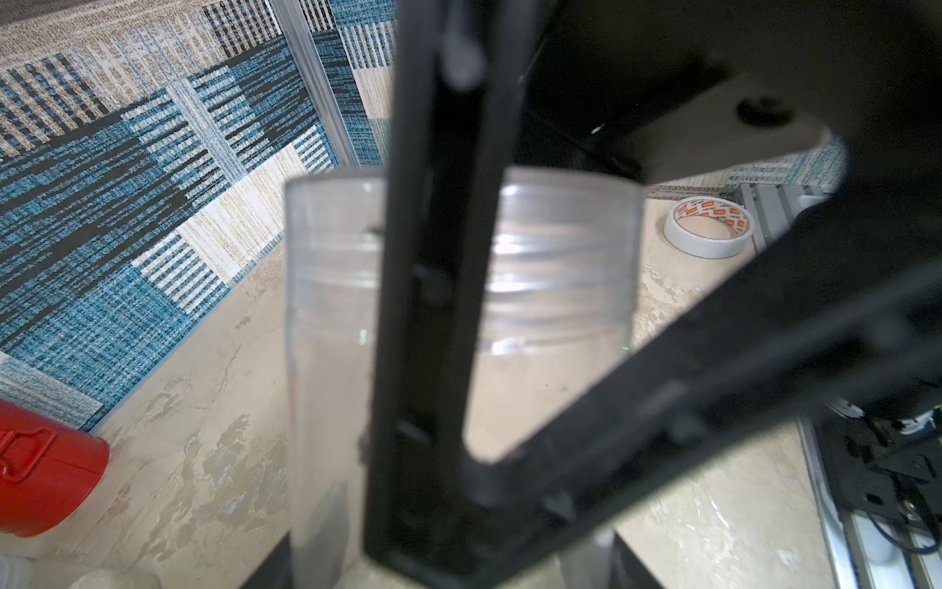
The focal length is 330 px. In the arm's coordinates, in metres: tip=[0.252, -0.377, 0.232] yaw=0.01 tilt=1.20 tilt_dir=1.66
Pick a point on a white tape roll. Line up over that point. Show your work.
White tape roll: pixel (694, 244)
Where the gripper would land: (456, 472)
Offset right in the picture ≈ 0.252 m
Offset up in the picture ≈ 0.272 m
Picture right, in the arm's axes = (cos(yaw), sin(yaw)) = (cos(0.01), sin(0.01)) = (1.000, 0.010)
Picture up, in the arm's axes = (-sin(yaw), cos(yaw)) = (-0.010, 1.000)
Move = offset right · picture right + offset up · picture up = 0.252 · (1.000, 0.010) + 0.272 · (-0.010, 1.000) = (0.249, 0.275) m
New position = tip + move = (0.252, -0.377) + (0.249, 0.275) = (0.501, -0.102) m
Length of the move = √(0.249² + 0.275²) = 0.371 m
Already lined up (within 0.02 m)? 0.371 ≥ 0.02, so no
